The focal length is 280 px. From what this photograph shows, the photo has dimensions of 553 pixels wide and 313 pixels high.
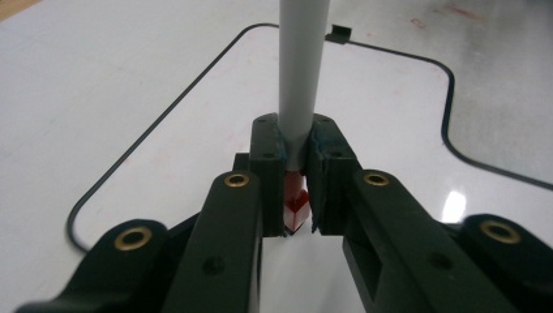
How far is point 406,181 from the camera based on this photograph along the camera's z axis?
14.6cm

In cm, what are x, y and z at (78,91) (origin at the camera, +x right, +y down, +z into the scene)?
(-14.1, -4.6, 20.1)

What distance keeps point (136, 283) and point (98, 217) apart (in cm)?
11.2

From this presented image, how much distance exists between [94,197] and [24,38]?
20.1 cm

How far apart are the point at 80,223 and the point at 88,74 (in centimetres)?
12.8

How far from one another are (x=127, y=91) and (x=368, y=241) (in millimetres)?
192

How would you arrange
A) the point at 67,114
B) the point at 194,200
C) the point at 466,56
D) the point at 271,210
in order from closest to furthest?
the point at 271,210 < the point at 194,200 < the point at 67,114 < the point at 466,56

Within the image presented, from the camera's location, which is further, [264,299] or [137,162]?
[137,162]

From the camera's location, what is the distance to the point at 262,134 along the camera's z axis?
0.10 metres

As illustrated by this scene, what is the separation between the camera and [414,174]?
148 mm

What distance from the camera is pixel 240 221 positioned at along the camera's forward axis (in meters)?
0.06

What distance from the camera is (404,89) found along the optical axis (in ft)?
0.61

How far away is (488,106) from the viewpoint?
179mm

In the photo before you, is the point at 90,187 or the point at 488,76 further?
the point at 488,76

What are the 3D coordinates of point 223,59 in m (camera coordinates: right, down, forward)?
(-0.040, -0.074, 0.214)

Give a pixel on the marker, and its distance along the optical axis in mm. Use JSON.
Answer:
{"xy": [300, 78], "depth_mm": 83}

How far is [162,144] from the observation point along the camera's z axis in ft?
0.55

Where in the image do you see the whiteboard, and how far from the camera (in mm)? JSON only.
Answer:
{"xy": [196, 131], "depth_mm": 171}

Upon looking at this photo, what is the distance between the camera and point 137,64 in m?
0.22
